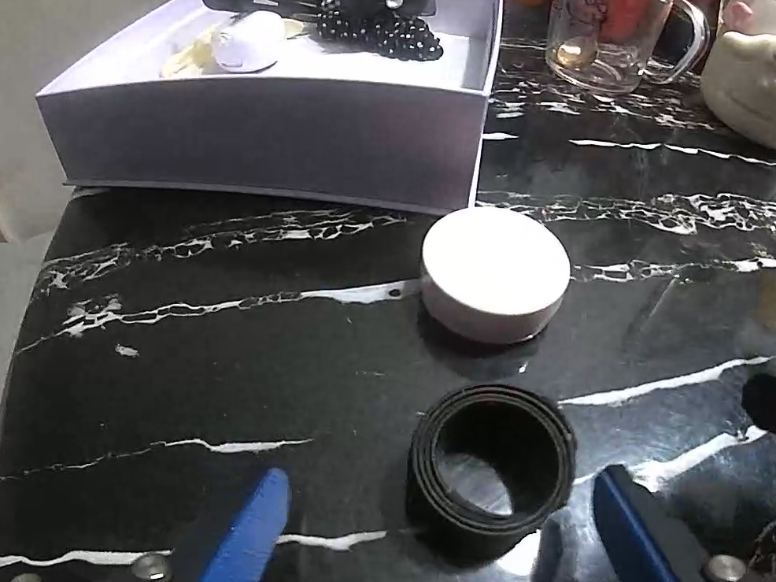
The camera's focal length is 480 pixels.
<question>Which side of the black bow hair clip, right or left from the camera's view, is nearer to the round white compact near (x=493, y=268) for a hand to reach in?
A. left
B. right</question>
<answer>B</answer>
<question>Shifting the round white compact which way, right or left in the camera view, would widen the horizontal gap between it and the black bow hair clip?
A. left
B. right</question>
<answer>B</answer>
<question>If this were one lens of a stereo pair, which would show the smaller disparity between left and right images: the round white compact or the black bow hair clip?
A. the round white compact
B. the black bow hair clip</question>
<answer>B</answer>
